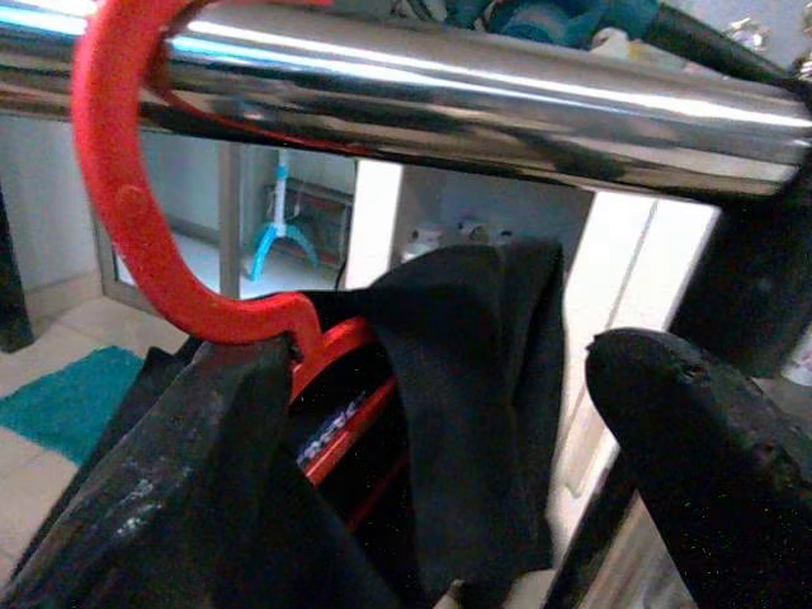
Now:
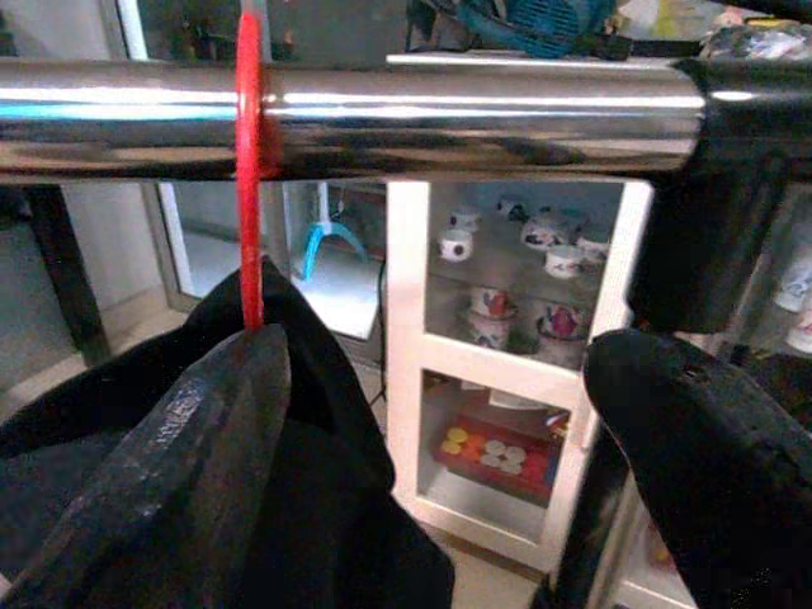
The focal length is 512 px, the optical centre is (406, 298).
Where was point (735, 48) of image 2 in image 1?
hidden
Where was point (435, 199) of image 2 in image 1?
[400, 213]
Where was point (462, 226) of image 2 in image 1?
[424, 241]
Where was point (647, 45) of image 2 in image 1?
hidden
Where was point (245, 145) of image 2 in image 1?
moved
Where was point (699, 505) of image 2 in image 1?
on the gripper
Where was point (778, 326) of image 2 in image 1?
hidden
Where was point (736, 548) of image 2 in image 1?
on the gripper
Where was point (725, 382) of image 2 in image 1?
on the gripper
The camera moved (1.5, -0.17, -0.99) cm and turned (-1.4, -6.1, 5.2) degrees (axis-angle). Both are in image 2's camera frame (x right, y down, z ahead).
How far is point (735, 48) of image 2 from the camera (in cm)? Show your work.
In image 1: hidden, so can't triangulate
Depth ≈ 55.2 cm
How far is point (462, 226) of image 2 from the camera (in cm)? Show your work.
In image 1: (424, 241)
Lens distortion: small
Without the rotation = (424, 241) rotated by (1.4, 6.1, -5.2) degrees = (473, 224)
Parallax in x = 473 - 462 = 11 px
Pixels from centre = 473 - 406 = 67 px
Depth = (focal length × move right - pixels from centre × move ahead) / parallax = (512 × 1.5 - 67 × (-0.99)) / 11 = (768 - (-66.33)) / 11 = 834.33 / 11 = 75.8 cm
